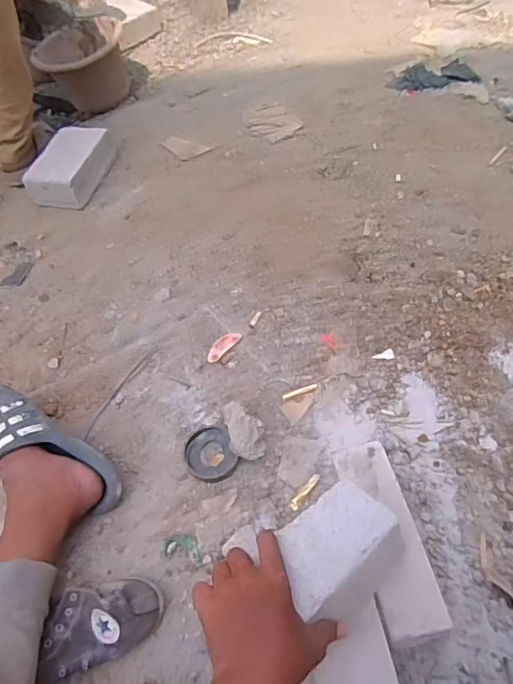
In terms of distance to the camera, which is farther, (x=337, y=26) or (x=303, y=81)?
(x=337, y=26)

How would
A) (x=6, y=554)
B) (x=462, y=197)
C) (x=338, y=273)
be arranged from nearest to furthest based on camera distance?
1. (x=6, y=554)
2. (x=338, y=273)
3. (x=462, y=197)

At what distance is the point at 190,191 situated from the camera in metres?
1.156

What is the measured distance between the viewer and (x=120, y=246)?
41.83 inches

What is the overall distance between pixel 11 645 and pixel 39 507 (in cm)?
16.1

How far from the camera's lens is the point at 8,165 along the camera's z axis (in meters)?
1.222

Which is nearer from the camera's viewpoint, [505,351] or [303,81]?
[505,351]

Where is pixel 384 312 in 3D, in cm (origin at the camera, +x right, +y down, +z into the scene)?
(22.4, -5.2, 88.2)

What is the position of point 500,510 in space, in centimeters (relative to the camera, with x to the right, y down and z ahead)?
(32.7, 22.5, 67.6)

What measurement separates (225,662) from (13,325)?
0.771m

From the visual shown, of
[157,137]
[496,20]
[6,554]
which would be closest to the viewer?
[6,554]

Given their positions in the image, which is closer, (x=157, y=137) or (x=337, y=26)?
(x=157, y=137)

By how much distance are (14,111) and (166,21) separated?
2.922ft

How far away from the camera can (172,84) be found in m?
1.507

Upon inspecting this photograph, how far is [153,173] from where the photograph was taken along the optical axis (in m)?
1.195

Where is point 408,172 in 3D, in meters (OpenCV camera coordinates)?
(0.339, -0.377, 1.122)

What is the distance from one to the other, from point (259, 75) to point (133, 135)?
444mm

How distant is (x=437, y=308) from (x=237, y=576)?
1.966 feet

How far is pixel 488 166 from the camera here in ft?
3.668

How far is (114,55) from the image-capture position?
4.590 feet

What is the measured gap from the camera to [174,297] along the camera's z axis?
96.5 cm

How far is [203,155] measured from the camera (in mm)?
1232

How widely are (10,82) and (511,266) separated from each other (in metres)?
1.083
